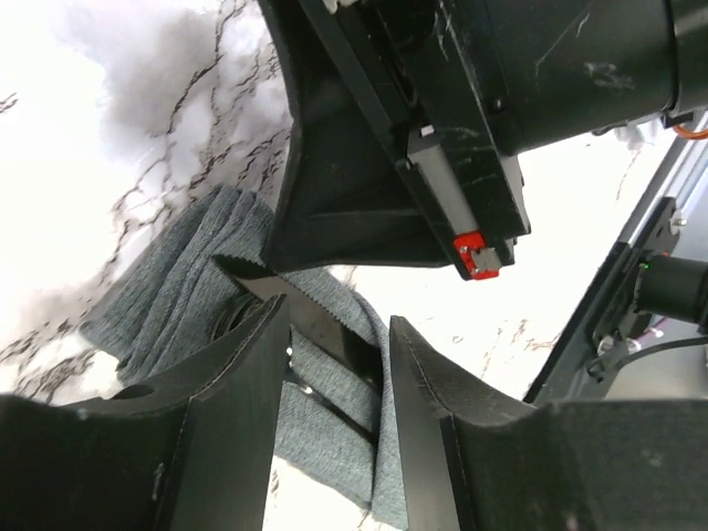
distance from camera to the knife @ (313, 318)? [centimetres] 20.4cm
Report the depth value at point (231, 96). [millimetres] 175mm
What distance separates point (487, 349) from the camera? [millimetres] 325mm
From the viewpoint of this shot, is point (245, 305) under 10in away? Yep
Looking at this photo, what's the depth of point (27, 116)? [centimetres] 13.7cm
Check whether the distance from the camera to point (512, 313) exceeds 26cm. Yep
